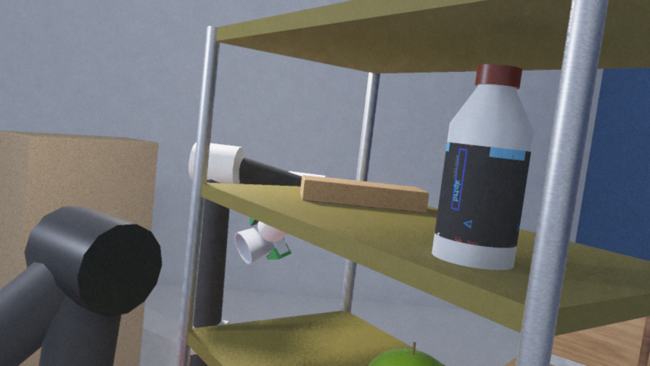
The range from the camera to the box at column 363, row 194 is 605 mm.
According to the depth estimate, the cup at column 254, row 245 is 1070 mm from the camera.
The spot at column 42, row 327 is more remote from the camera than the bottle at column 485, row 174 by 94 mm.
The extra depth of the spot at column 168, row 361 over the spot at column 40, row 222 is 1854 mm.
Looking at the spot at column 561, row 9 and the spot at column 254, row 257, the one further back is the spot at column 254, row 257.
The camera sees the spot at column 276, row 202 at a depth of 564 mm.
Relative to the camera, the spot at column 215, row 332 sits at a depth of 670 mm.
